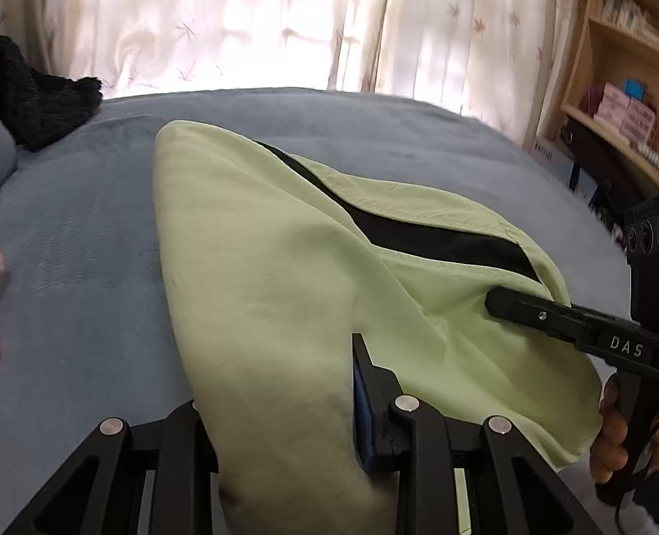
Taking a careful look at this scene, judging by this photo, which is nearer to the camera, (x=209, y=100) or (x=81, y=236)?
(x=81, y=236)

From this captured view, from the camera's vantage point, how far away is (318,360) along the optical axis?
0.298 ft

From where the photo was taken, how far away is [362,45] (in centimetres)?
79.5

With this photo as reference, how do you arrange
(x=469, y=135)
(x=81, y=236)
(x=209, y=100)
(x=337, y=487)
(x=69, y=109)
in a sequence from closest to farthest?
(x=337, y=487)
(x=81, y=236)
(x=69, y=109)
(x=209, y=100)
(x=469, y=135)

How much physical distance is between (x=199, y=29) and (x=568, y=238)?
1035mm

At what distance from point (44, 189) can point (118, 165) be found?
132mm

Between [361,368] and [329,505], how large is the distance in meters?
0.044

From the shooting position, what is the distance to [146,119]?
19.90 inches

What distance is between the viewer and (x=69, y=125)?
432 millimetres

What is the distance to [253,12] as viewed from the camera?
652 millimetres

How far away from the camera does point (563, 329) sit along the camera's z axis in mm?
145

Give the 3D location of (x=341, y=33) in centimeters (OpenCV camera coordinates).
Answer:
(5.4, -70.8, 75.6)

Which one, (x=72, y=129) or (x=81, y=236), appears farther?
(x=72, y=129)

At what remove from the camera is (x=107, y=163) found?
38.0 cm

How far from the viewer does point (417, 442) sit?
64 millimetres

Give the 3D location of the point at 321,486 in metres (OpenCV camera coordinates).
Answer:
(-0.001, 0.055, 0.065)

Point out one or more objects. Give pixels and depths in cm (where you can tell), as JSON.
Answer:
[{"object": "pale green garment", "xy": [281, 288]}, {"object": "blue bed", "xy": [88, 277], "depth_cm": 24.5}]

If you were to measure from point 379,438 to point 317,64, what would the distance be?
3.296 feet
